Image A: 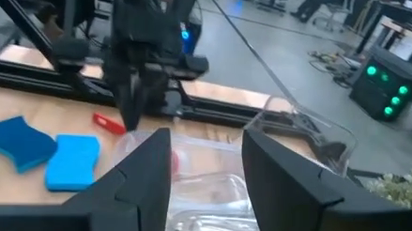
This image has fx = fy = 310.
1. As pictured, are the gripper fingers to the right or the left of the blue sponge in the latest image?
Right.
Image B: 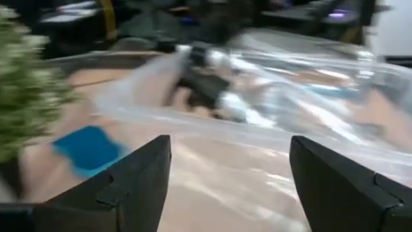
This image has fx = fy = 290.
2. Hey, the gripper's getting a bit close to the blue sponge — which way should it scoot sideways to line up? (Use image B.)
Left.
